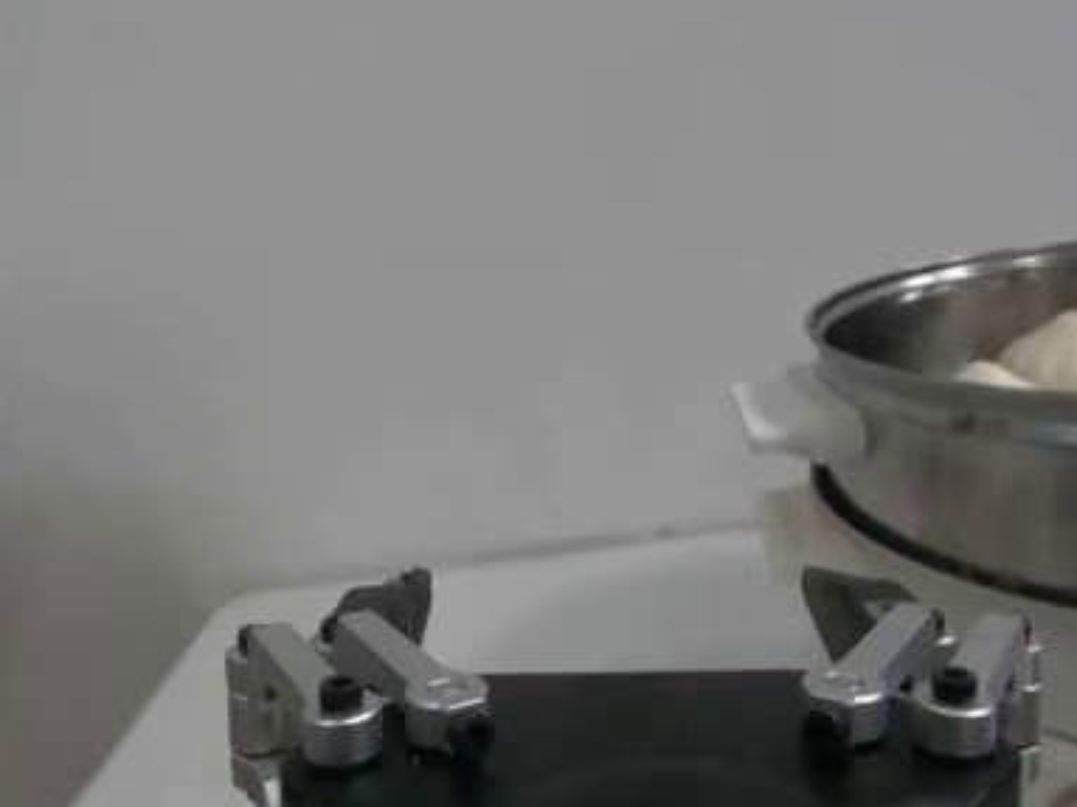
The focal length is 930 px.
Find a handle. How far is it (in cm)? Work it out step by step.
Position in the image: (802, 423)
Edge pixels: (746, 433), (848, 403)
Size in pixels = √((848 - 746)² + (433 - 403)²) = 106 px
Physical size ≈ 4.2 cm
Depth = focal length × physical size / size in pixels = 930 × 4.2 / 106 = 36.8 cm
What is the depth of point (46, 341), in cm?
70.5
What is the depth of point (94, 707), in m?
0.78
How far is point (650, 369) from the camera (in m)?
0.71
